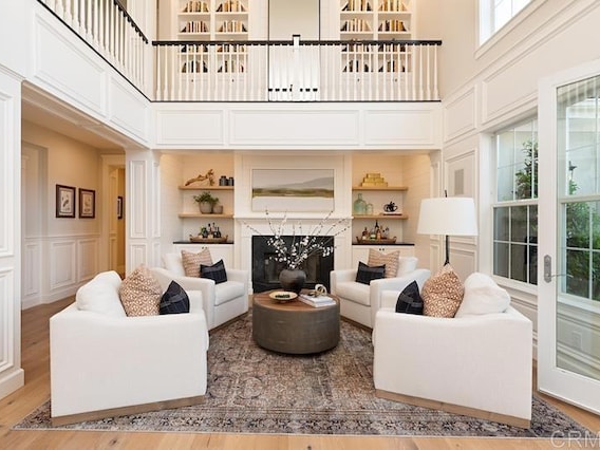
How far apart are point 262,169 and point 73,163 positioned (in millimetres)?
2962

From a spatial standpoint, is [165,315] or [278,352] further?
[278,352]

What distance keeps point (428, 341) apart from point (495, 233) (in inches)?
85.1

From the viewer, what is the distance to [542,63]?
2.81 metres

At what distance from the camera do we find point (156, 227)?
5006mm

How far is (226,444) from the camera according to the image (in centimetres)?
184

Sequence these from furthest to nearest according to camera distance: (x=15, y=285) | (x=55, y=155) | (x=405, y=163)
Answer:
(x=405, y=163) > (x=55, y=155) > (x=15, y=285)

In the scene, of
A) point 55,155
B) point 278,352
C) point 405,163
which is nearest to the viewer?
point 278,352

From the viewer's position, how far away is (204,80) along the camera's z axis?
5.21 meters

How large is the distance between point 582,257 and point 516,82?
1708mm

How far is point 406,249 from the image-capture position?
5.61m

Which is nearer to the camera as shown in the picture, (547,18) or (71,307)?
(71,307)

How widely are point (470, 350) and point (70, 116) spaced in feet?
12.9

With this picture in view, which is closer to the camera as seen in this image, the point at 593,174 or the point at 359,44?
the point at 593,174

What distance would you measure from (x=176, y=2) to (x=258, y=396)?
19.8ft

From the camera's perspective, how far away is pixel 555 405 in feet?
7.46

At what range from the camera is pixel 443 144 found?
4.69 m

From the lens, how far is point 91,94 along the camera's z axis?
3.26 metres

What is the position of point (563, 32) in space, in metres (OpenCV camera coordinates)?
(1.97, -1.44, 2.59)

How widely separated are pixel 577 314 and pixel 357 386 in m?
1.57

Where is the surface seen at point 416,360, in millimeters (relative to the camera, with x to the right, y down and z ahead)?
(729, 849, 2152)

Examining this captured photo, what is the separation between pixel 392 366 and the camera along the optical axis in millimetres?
2238

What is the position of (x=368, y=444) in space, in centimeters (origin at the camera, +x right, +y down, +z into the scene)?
(37, 119, 186)
